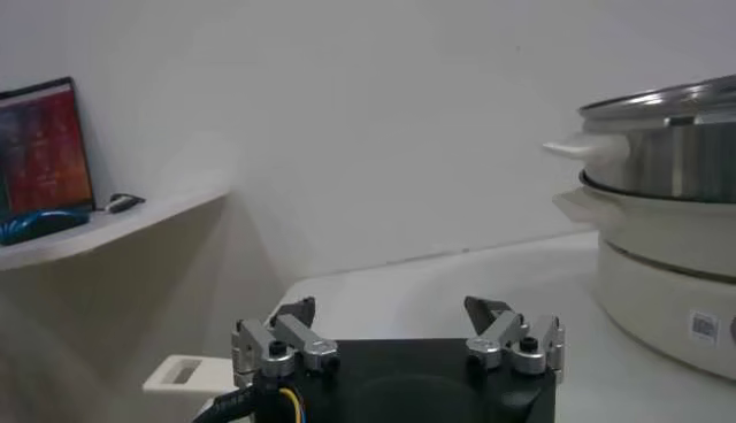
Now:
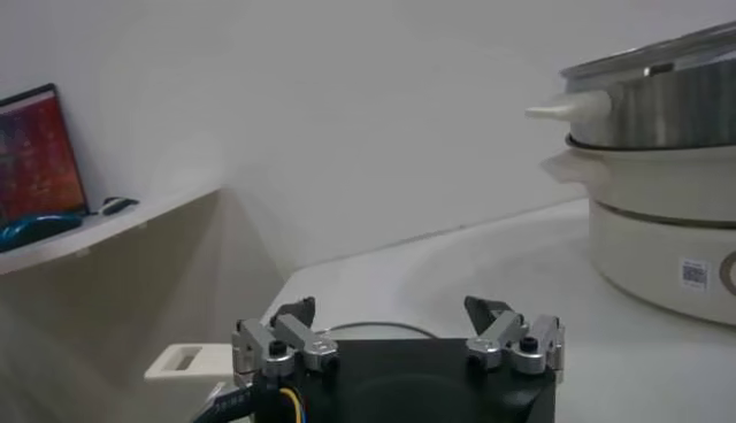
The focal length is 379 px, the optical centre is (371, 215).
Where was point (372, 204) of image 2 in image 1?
[377, 220]
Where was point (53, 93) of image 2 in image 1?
[70, 86]
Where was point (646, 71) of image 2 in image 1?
[666, 122]
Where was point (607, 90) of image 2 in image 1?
[627, 135]
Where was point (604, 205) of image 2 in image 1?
[615, 246]
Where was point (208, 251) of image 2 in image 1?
[210, 254]
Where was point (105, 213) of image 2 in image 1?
[111, 210]
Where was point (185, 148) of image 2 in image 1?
[196, 151]
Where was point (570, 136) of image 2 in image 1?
[585, 174]
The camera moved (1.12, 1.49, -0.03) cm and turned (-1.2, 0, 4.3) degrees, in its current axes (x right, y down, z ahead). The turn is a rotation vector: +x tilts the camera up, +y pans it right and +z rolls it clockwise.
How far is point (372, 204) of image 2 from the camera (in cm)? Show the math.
Match in image 1: (377, 220)
Lens distortion: small
Without the rotation = (377, 220) rotated by (1.2, 0, -4.3) degrees = (377, 212)
Disparity in y = 212 - 204 = 8 px, too small to triangulate
Estimated depth ~ 70.7 cm
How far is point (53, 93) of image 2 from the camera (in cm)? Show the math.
Match in image 1: (70, 86)
Lens distortion: small
Without the rotation = (70, 86) rotated by (1.2, 0, -4.3) degrees = (59, 100)
Disparity in y = 100 - 93 = 7 px, too small to triangulate
Estimated depth ~ 71.8 cm
